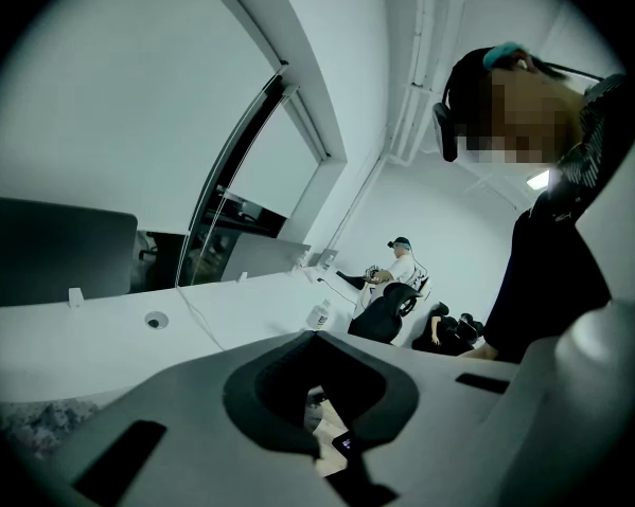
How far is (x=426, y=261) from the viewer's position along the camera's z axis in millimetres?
2214

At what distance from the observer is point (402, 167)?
7.495ft

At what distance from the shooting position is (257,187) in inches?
33.21

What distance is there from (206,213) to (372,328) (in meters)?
1.035

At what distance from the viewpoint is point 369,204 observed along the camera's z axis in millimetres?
2443

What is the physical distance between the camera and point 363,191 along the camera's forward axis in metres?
2.226

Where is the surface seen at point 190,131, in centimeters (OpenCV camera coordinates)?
(-40.9, -40.1, 36.2)

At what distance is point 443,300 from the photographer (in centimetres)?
212.7

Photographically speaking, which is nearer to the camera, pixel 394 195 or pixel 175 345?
pixel 175 345

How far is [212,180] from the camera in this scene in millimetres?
611

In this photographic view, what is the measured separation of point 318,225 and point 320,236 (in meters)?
0.266

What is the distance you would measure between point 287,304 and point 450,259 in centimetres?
257.0

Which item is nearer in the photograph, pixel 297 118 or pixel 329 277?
pixel 297 118

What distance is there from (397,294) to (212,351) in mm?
811

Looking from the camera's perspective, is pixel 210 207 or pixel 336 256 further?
pixel 336 256

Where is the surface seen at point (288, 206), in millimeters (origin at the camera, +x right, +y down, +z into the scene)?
(-224, -370, 1232)

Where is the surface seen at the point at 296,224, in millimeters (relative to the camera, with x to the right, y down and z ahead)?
(-178, -242, 1333)

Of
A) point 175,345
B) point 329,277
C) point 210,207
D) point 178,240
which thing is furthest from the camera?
point 329,277

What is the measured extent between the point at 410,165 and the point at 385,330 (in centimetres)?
264.4

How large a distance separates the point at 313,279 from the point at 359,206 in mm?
1468

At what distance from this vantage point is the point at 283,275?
3.634 feet

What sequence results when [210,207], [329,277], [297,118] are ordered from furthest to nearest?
[329,277] > [297,118] > [210,207]

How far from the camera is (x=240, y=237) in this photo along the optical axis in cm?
58.4
